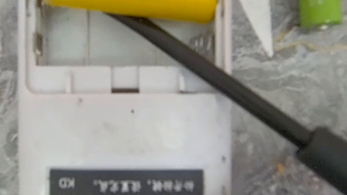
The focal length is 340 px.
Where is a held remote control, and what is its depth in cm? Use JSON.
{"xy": [124, 123], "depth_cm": 8.1}
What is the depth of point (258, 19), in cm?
10.1
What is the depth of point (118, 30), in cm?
9.4
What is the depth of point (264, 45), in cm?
10.1
